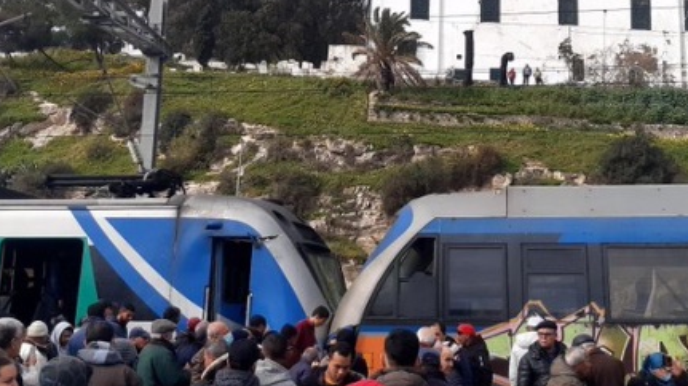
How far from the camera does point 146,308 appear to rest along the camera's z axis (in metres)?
14.1

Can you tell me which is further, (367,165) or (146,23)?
(367,165)

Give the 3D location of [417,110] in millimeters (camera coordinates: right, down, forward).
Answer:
(3109, -3480, 40477)

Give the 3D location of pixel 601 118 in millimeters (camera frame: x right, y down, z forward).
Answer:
(10749, -3106, 39928)

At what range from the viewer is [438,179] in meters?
33.1

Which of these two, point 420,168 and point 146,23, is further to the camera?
point 420,168

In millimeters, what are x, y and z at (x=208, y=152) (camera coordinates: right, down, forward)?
(-5608, -1687, 39678)

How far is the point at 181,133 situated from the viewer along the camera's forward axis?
41.6m

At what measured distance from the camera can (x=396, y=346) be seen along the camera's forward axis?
5.42m

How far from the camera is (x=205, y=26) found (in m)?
55.9

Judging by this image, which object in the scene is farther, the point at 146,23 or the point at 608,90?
the point at 608,90

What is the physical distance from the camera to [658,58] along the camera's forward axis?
152ft

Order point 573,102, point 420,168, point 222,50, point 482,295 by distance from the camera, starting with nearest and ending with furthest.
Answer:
point 482,295
point 420,168
point 573,102
point 222,50

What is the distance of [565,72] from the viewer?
46.8m

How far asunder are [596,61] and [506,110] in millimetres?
8950

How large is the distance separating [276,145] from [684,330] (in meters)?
28.0

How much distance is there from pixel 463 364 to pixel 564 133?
30.3 meters

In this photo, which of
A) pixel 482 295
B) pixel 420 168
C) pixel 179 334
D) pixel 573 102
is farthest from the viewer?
pixel 573 102

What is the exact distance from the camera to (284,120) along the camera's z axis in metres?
41.4

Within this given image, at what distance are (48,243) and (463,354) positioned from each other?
7.74 metres

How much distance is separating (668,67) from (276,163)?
20833 millimetres

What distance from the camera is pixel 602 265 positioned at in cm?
1235

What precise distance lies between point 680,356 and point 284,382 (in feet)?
22.7
